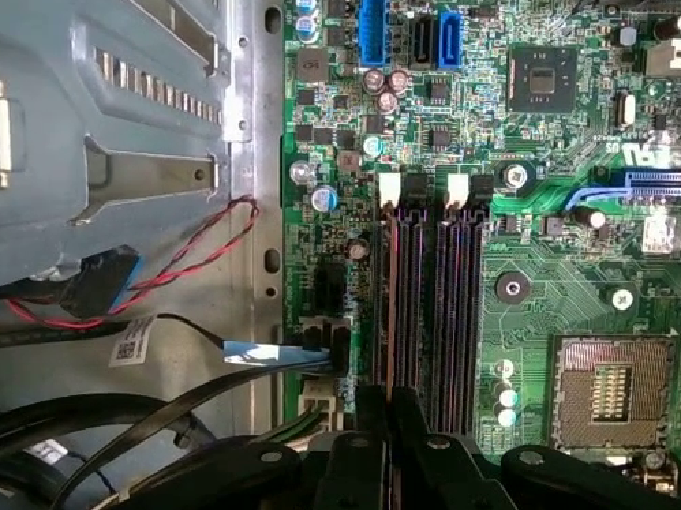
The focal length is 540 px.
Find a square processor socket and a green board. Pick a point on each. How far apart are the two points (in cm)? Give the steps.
Square processor socket: pixel (610, 378), depth ≈ 19.3 cm
Green board: pixel (658, 251), depth ≈ 18.9 cm
Difference in the image plane ≈ 4.8 cm
Depth difference = 19.3 - 18.9 = 0.4 cm
Total distance = √(difference in the image plane² + depth difference²) = √(4.8² + 0.4²) = 4.8 cm
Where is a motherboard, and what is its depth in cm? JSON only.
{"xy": [534, 137], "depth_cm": 18.2}
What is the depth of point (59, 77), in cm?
7.3
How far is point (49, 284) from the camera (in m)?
0.134
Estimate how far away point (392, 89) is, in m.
0.173
